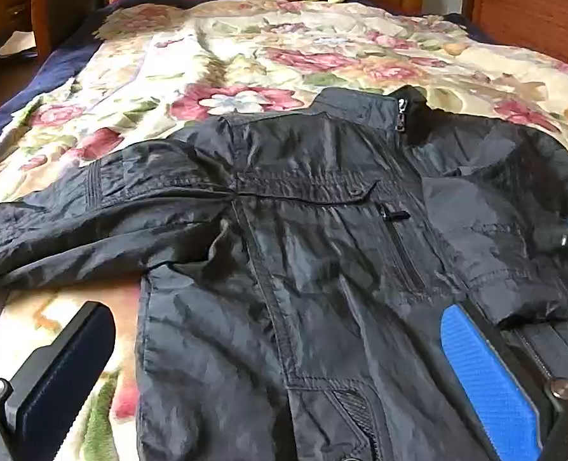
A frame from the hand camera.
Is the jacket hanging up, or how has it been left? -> Laid out on the bed
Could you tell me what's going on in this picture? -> A dark jacket is laid out on a floral bedspread, with a gripper's two fingers, one black and one blue, reaching in from the bottom corners.
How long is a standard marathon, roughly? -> A standard marathon is about 42.2 kilometres long.
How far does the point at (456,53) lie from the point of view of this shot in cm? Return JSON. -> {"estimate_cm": 97.7}
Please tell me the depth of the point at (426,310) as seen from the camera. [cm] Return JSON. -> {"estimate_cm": 27.0}
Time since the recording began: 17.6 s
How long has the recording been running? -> It has been running for 17.6 seconds.
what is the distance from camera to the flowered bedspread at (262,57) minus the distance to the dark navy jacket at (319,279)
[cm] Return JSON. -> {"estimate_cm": 52.6}
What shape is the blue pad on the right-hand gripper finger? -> It is a long, slanted strip with a rounded top end.
